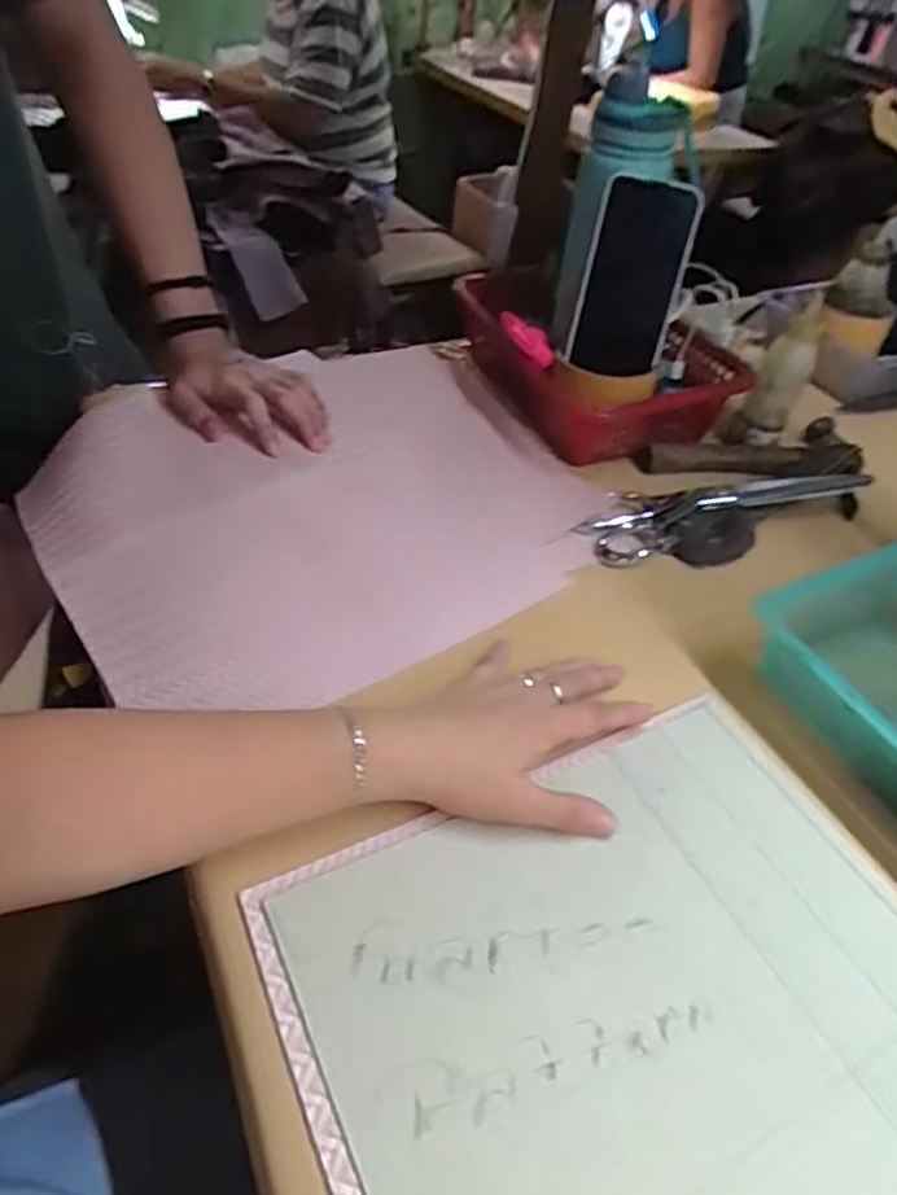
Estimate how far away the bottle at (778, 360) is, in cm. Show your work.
Opposite edges: (821, 289), (753, 442)
Actual size across the view ~ 14.4 cm
Size in pixels = sqrt((821 - 753)**2 + (442 - 289)**2) = 167 px
Focal length ~ 740 px
Distance from the camera = focal length * actual size / size in pixels = 740 * 14.4 / 167 = 63.8 cm
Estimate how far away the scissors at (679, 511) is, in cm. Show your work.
Opposite edges: (591, 539), (869, 475)
Actual size across the view ~ 22.9 cm
Size in pixels = sqrt((869 - 591)**2 + (539 - 475)**2) = 285 px
Distance from the camera = focal length * actual size / size in pixels = 740 * 22.9 / 285 = 59.5 cm
